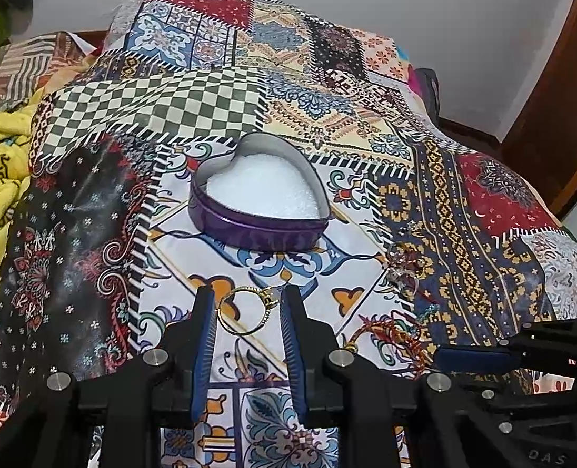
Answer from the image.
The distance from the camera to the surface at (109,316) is 0.186 metres.
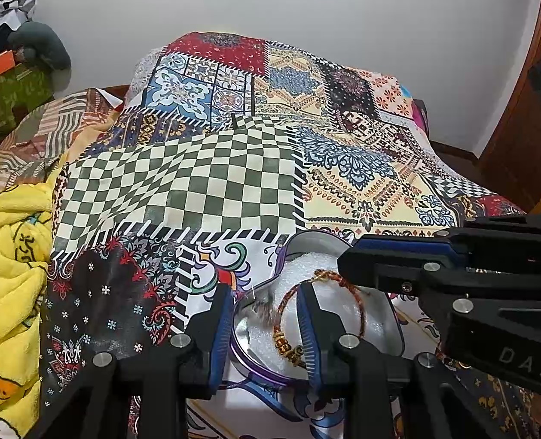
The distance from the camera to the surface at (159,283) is 0.162 metres.
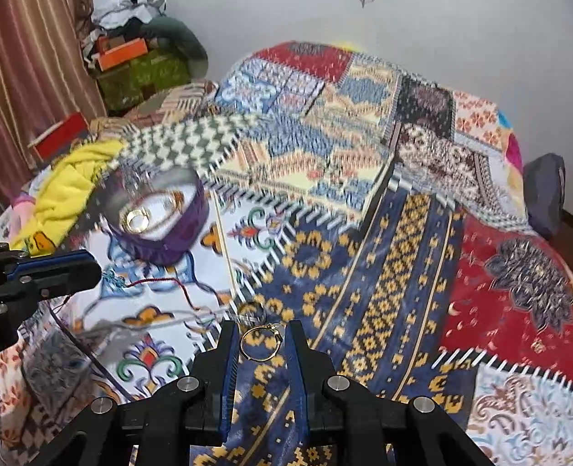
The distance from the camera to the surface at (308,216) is 0.247 metres.
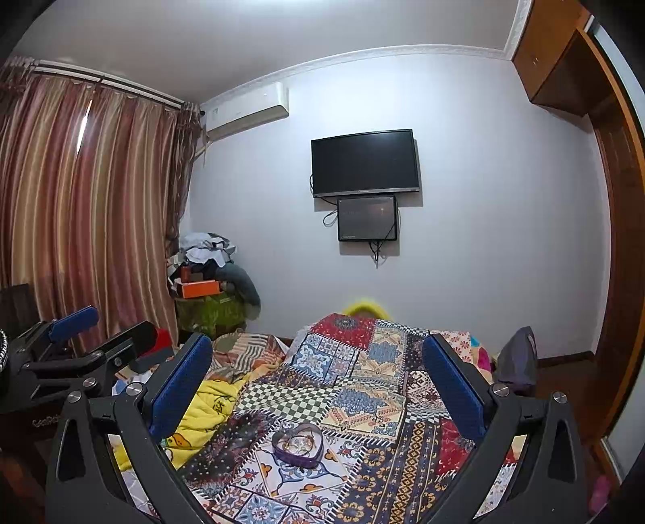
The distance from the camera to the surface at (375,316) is 1.683 metres.
